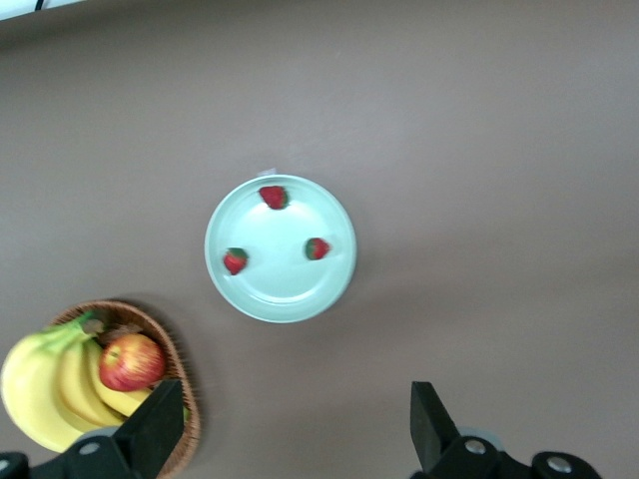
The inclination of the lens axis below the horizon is 84°.
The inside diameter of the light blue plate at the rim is 7 inches.
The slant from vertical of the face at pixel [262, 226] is 88°.
